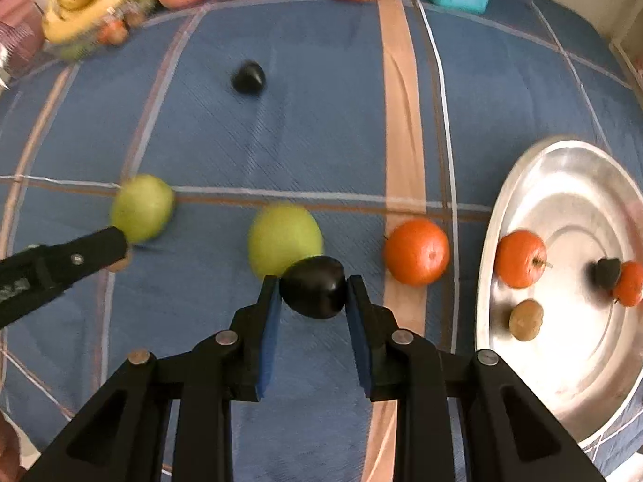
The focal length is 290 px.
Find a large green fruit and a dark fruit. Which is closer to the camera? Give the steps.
Large green fruit: pixel (283, 233), depth ≈ 14.2 cm
Dark fruit: pixel (312, 286), depth ≈ 10.9 cm
Depths: 10.9 < 14.2
Answer: dark fruit
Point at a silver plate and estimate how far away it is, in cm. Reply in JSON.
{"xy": [551, 185], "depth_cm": 15.9}
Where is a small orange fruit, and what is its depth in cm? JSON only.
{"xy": [416, 250], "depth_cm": 13.7}
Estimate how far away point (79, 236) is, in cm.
18.8
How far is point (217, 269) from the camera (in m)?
0.17
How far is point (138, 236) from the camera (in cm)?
16.2
